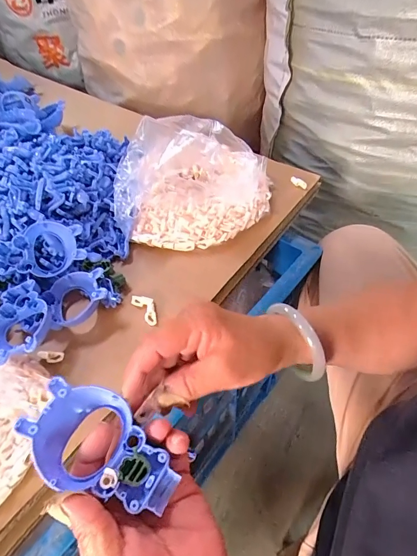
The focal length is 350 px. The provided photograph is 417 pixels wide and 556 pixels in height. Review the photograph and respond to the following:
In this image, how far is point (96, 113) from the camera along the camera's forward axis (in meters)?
0.70

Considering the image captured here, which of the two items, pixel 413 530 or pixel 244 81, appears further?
pixel 244 81

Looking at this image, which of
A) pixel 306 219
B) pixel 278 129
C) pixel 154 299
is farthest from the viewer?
pixel 306 219

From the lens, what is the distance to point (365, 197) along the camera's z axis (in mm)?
603

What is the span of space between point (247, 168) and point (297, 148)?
0.23 m

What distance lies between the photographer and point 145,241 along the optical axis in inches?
16.57

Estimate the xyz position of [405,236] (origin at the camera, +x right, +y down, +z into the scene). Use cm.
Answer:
(35.5, -7.4, 63.1)

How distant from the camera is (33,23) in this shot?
852 millimetres

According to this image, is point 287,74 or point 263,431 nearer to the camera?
point 287,74

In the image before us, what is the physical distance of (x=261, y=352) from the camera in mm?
251

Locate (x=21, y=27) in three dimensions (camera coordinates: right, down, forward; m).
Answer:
(-0.464, -0.620, 0.866)

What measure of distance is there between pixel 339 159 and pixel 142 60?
441 millimetres

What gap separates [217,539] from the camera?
0.21 metres

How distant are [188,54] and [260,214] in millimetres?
444

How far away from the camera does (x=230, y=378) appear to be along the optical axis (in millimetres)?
240

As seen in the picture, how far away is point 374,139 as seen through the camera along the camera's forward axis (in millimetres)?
531

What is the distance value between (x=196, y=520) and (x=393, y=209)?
22.39 inches

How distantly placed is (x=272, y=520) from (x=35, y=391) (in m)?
0.54

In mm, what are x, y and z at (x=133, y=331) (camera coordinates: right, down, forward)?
(-79, 56, 368)

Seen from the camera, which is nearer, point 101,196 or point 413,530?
point 413,530

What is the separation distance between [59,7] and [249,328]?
38.17 inches

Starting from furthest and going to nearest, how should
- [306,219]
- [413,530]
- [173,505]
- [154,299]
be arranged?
[306,219] > [154,299] > [173,505] > [413,530]

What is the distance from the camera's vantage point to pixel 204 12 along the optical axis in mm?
640
